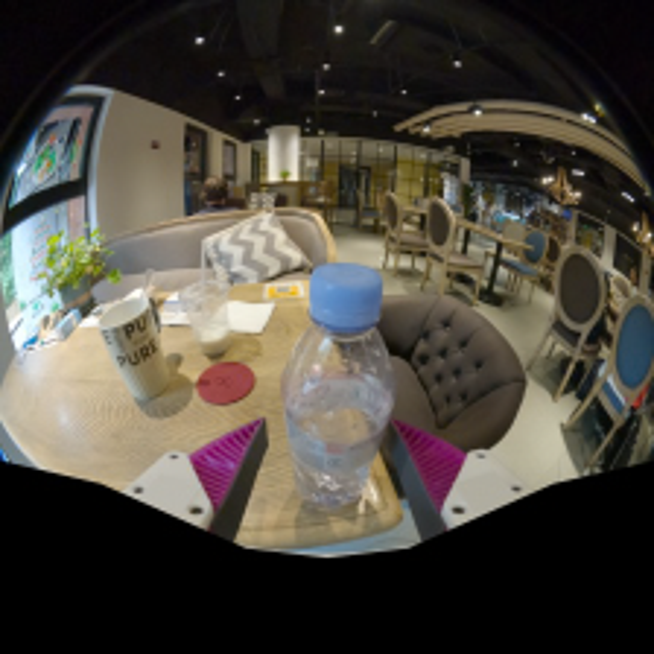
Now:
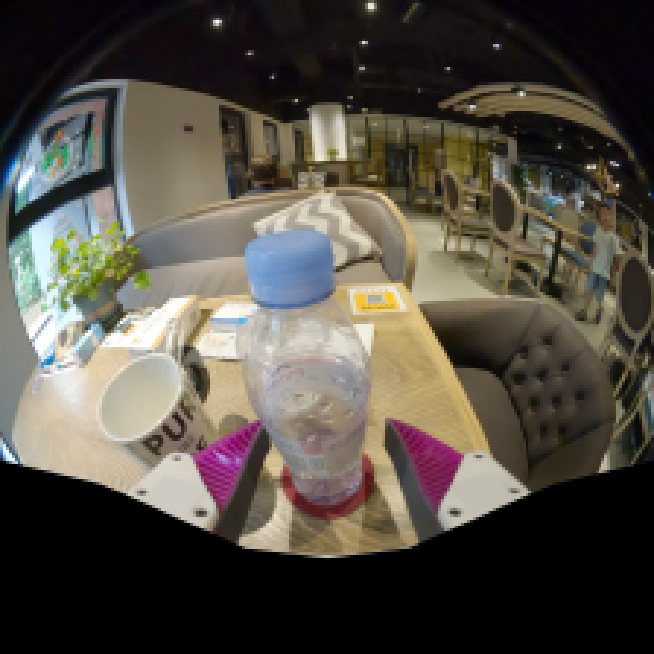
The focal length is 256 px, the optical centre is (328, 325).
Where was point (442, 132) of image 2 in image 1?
[395, 155]
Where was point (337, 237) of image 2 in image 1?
[272, 252]
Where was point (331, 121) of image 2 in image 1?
[287, 142]
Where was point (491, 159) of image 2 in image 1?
[444, 179]
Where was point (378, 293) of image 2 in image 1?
[286, 286]
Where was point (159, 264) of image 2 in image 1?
[120, 274]
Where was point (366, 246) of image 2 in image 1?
[297, 259]
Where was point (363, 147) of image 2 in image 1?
[316, 169]
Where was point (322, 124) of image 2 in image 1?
[278, 145]
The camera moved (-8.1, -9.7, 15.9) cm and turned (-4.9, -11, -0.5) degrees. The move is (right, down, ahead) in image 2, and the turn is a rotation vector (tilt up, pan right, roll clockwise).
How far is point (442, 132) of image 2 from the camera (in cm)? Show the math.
Match in image 1: (395, 155)
Lens distortion: too large to triangulate
Depth by eye ≈ 432.8 cm
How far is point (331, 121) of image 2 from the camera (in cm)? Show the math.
Match in image 1: (287, 142)
Lens distortion: too large to triangulate
Depth by eye ≈ 369.5 cm
